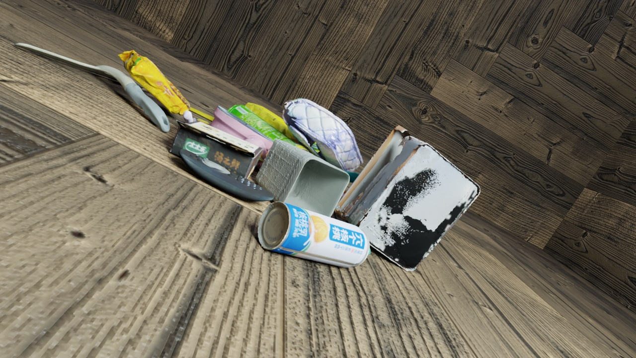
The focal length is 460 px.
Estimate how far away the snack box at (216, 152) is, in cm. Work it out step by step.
Opposite edges: (175, 135), (258, 162)
Actual size ≈ 12.6 cm
Size in pixels = sqrt((258 - 175)^2 + (162 - 135)^2) = 87 px
Depth = focal length * actual size / size in pixels = 460 * 12.6 / 87 = 66.6 cm
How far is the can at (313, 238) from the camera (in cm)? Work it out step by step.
Opposite edges: (258, 221), (369, 249)
Actual size ≈ 13.2 cm
Size in pixels = sqrt((369 - 258)^2 + (249 - 221)^2) = 114 px
Depth = focal length * actual size / size in pixels = 460 * 13.2 / 114 = 53.3 cm
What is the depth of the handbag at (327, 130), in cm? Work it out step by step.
Opposite edges: (283, 105), (363, 161)
Actual size ≈ 19.3 cm
Size in pixels = sqrt((363 - 283)^2 + (161 - 105)^2) = 98 px
Depth = focal length * actual size / size in pixels = 460 * 19.3 / 98 = 90.6 cm
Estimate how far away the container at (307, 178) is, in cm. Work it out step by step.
Opposite edges: (263, 161), (339, 200)
Actual size ≈ 13.1 cm
Size in pixels = sqrt((339 - 263)^2 + (200 - 161)^2) = 85 px
Depth = focal length * actual size / size in pixels = 460 * 13.1 / 85 = 70.9 cm
